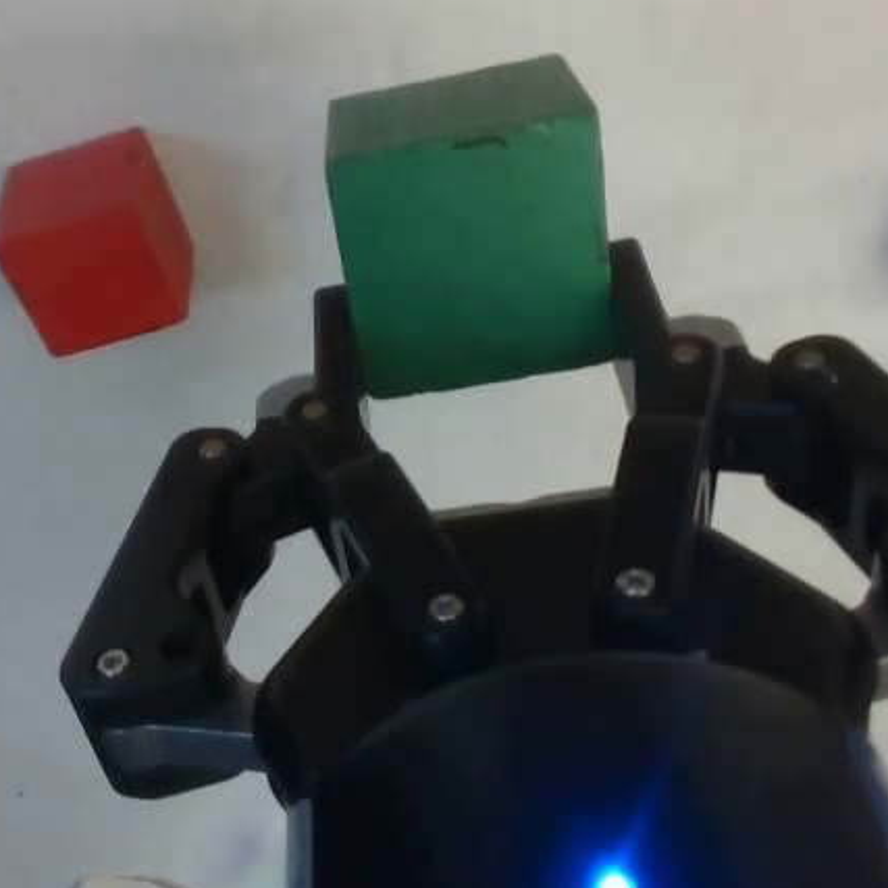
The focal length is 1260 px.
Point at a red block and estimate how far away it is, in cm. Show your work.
Position in the image: (90, 238)
Edge pixels: (63, 151), (119, 338)
Apparent size = √((119 − 63)² + (338 − 151)²) = 195 px
Actual size ≈ 6.5 cm
Distance from the camera = focal length × actual size ÷ apparent size = 1260 × 6.5 ÷ 195 = 42.0 cm
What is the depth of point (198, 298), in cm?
47.2
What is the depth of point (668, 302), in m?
0.48
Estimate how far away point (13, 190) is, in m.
0.42
